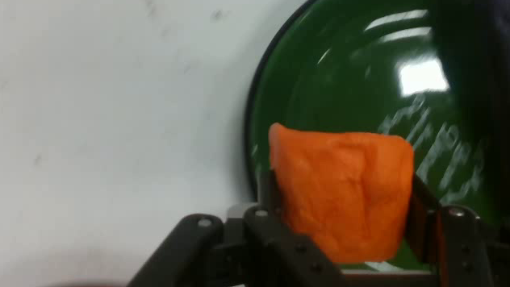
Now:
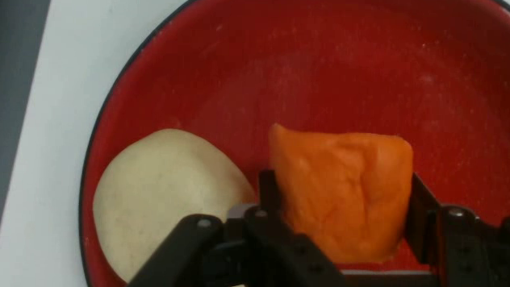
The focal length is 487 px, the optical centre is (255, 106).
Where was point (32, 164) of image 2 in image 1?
out of view
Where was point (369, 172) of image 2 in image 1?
moved
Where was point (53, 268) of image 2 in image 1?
out of view
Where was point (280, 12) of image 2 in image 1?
out of view
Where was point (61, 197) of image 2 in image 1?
out of view
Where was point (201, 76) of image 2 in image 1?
out of view
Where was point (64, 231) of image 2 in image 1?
out of view
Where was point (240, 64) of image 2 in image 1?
out of view
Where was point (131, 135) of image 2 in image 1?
out of view
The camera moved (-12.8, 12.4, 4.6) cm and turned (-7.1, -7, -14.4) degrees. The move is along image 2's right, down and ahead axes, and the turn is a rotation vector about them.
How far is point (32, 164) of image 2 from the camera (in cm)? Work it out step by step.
Match in image 1: out of view, so can't triangulate
Estimated depth ~ 28.3 cm
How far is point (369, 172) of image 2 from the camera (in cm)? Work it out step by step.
Match in image 1: it moved, so can't triangulate
Estimated depth ~ 15.5 cm
